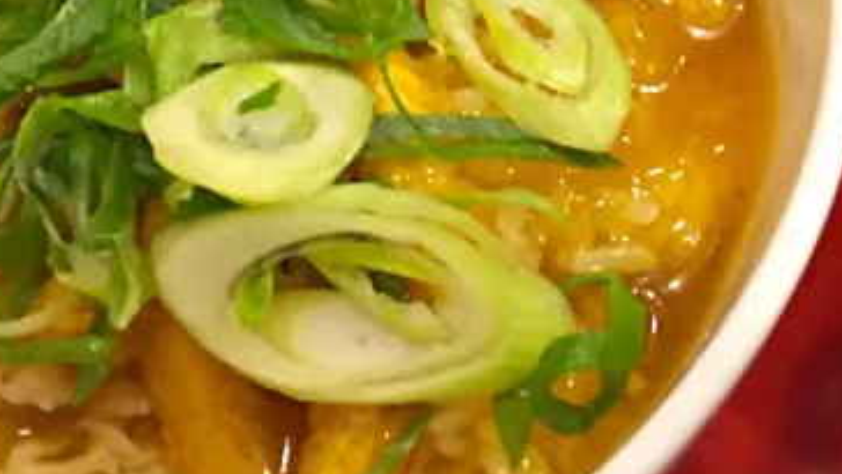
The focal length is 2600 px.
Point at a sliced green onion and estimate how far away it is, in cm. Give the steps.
Pixel: (338, 327)
Endpoints: (158, 271), (570, 322)
Size in the image = √((570 - 158)² + (322 - 271)²) = 415 px
Physical size ≈ 4.1 cm
Distance = focal length · physical size / size in the image = 2600 · 4.1 / 415 = 25.7 cm
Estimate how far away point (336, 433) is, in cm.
26.0
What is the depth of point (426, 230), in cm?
25.3
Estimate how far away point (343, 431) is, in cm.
26.0
